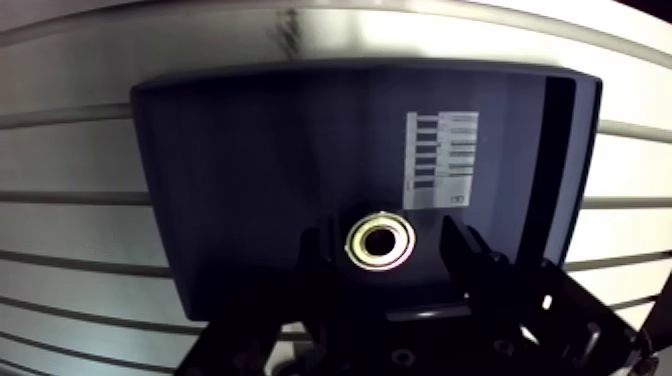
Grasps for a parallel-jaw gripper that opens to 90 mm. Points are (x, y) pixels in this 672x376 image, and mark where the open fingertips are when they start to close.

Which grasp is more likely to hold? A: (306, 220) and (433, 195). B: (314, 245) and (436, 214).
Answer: B

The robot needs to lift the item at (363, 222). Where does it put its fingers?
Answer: [[325, 255], [431, 227]]

